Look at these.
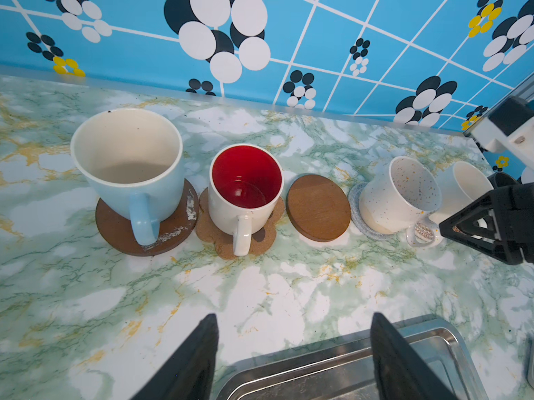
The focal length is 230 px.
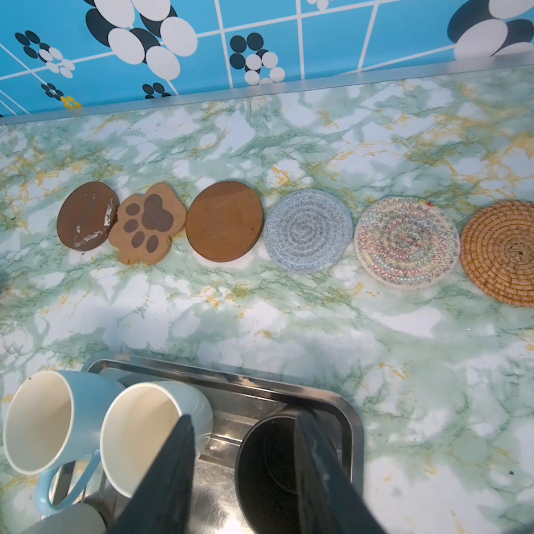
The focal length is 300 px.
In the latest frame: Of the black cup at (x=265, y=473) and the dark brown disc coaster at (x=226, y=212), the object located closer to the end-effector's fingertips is the black cup.
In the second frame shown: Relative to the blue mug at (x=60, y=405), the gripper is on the right.
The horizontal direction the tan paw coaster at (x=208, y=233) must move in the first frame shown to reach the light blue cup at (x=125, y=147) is left.
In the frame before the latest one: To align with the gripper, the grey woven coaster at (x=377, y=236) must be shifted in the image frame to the left.
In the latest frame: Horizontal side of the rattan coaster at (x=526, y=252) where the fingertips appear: left
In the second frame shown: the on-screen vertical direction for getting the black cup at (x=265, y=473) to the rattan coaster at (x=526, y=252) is up
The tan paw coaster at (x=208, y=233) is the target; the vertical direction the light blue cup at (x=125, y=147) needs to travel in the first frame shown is down.
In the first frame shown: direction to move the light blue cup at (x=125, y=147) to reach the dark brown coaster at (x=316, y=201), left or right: right
